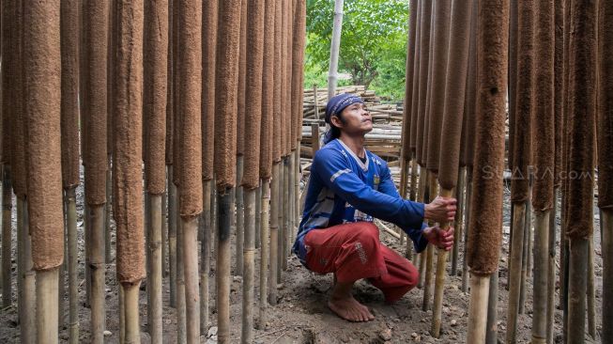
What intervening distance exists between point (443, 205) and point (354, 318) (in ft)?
2.99

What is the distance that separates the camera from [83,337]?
244cm

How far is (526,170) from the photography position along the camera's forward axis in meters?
1.62

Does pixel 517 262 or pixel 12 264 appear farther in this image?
pixel 12 264

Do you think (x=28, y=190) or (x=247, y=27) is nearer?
(x=28, y=190)

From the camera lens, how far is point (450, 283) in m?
3.18

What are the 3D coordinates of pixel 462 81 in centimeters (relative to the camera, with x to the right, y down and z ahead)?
(65, -38, 206)

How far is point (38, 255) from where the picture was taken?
1.20m

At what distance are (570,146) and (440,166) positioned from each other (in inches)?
40.1

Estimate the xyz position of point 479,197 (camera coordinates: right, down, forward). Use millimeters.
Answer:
(401, 60, 1143)

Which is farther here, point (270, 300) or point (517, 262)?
point (270, 300)

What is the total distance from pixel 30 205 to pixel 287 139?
2.20 meters

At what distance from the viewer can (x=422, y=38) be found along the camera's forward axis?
2.95m

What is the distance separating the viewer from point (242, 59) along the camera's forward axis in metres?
2.09

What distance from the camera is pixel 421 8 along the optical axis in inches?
123

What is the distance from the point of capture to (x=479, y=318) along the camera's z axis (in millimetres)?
1197

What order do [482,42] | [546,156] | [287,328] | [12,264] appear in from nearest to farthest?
1. [482,42]
2. [546,156]
3. [287,328]
4. [12,264]

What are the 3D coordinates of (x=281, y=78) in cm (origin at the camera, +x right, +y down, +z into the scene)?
(-14, -52, 271)

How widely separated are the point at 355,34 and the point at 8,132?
30.3 feet

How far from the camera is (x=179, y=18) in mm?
1470

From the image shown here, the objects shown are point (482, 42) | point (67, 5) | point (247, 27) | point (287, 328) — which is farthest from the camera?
point (287, 328)

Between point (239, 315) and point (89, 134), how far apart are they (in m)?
1.41

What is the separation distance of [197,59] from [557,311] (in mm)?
2412
